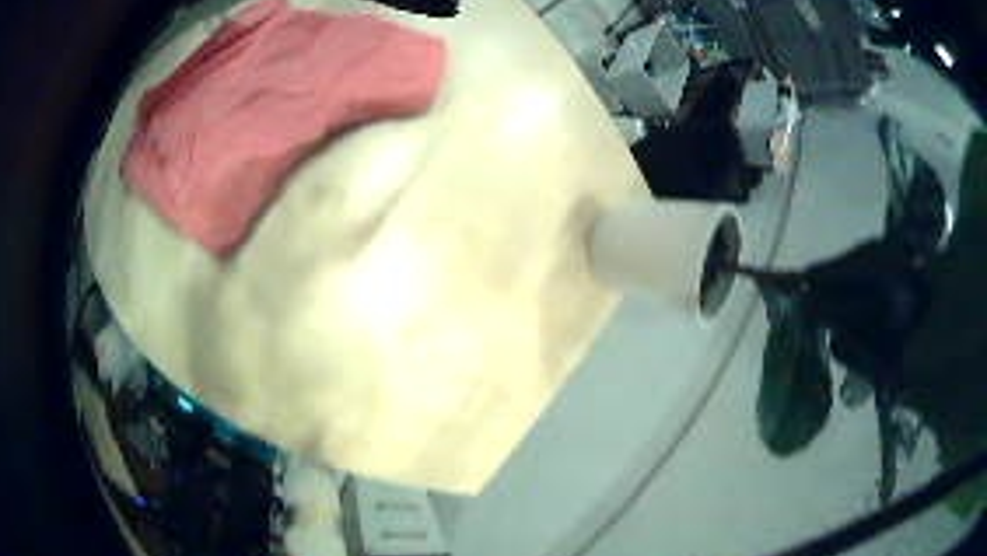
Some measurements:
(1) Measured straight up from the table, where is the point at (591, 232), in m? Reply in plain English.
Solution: Relative to the table, the height of the point at (591, 232) is 0.000 m.
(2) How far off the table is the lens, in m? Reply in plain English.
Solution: The camera is 0.350 m above the table.
